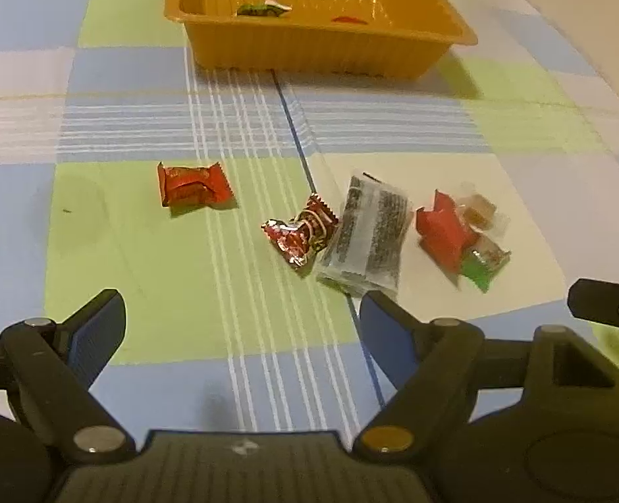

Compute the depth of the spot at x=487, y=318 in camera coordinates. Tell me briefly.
Depth: 12.1 inches.
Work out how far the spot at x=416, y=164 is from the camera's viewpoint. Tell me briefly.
14.9 inches.
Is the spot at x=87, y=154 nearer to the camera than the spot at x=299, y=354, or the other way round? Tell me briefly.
I'd say the spot at x=299, y=354.
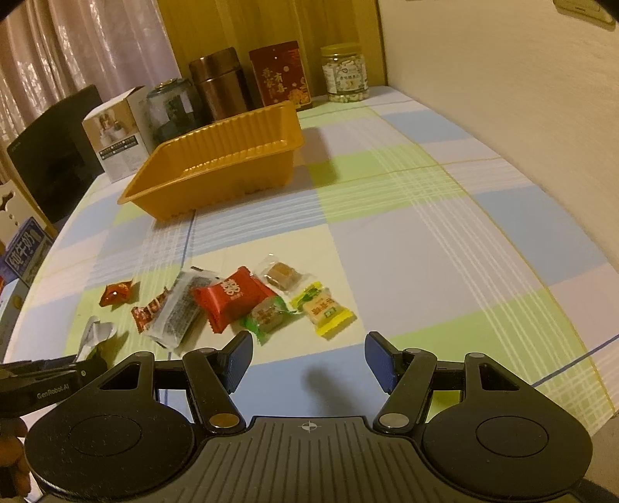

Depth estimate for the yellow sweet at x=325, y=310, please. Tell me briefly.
It's 8.8 inches away.
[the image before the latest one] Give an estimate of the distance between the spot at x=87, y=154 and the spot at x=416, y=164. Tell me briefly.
My estimate is 9.8 inches.
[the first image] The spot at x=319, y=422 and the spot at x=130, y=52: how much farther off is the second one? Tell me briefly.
Close to 5.6 inches.
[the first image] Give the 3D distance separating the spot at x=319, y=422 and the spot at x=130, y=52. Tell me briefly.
Around 13.5 inches, point to point.
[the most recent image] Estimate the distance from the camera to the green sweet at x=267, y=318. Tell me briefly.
9.0 inches.
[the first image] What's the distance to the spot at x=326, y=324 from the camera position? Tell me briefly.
11.1 inches or so.
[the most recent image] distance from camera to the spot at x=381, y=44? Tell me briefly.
Roughly 22.2 inches from the viewpoint.
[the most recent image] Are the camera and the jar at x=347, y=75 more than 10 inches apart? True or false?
True.
